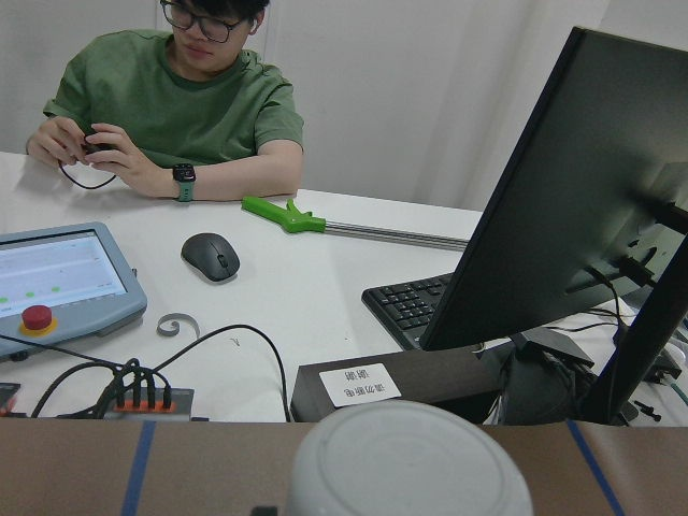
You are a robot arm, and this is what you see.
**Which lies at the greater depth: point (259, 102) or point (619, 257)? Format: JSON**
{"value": "point (259, 102)"}

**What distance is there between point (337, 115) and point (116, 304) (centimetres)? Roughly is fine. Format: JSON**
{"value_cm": 179}

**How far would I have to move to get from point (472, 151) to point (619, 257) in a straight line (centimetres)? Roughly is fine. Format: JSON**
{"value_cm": 160}

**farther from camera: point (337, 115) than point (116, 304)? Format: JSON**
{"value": true}

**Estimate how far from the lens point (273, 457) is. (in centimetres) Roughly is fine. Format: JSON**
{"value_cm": 40}

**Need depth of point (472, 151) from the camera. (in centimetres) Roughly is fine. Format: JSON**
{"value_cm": 210}

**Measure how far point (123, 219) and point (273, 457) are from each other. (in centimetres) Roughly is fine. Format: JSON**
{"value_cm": 57}

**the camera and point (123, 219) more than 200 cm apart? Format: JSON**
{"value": false}

